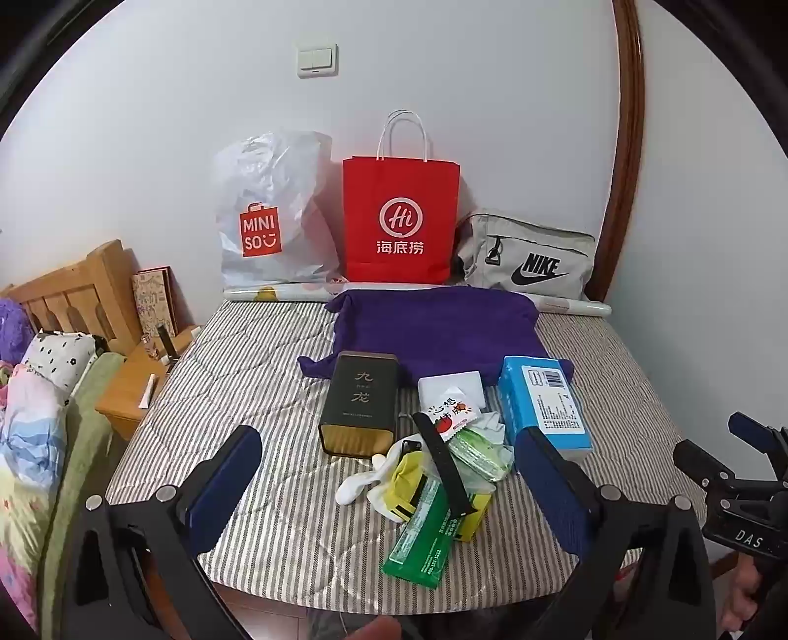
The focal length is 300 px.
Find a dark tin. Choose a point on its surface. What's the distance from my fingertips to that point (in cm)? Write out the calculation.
Where the fingertips would meet: at (388, 420), depth ≈ 13.1 cm
Dark tin: at (362, 401), depth ≈ 32.0 cm
Ahead = object depth - fingertip depth = 32.0 - 13.1 = 18.9 cm
Right of the fingertips ≈ -2.9 cm
Down from the fingertips ≈ 3.0 cm
Distance = sqrt(ahead^2 + right^2 + down^2) = sqrt(18.9^2 + (-2.9)^2 + 3.0^2) = 19.4 cm
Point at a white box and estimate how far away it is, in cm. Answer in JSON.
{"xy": [451, 387], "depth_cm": 37.1}
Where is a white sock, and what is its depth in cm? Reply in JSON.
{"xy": [356, 484], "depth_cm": 27.1}
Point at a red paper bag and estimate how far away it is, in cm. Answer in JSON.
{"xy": [402, 221], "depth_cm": 57.1}
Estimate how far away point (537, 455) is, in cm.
8.6
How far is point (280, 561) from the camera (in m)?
0.226
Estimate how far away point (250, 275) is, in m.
0.566
